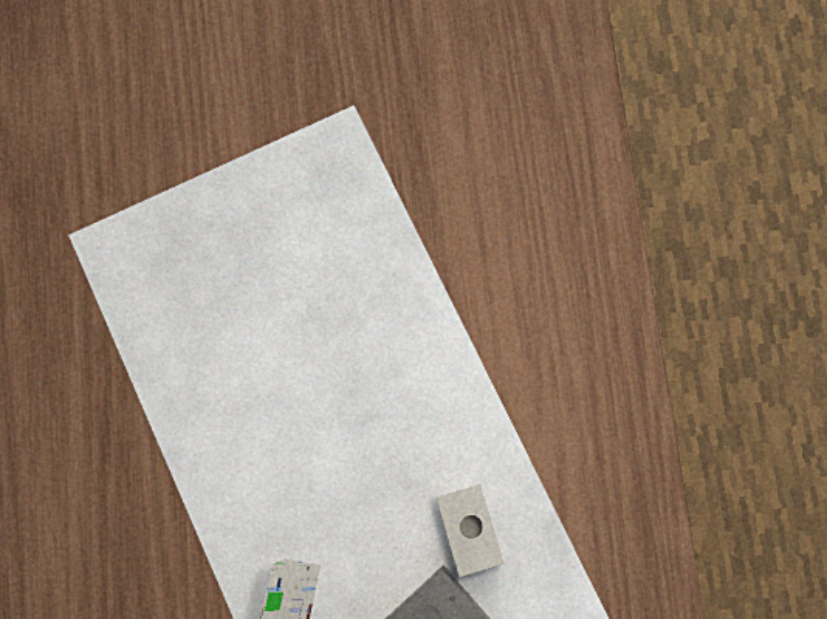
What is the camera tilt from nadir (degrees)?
12
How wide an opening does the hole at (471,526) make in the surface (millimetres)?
19
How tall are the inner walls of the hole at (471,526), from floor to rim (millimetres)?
25
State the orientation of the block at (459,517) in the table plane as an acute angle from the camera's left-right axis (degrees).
74
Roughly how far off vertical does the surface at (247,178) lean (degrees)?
90
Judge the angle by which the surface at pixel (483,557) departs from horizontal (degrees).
0
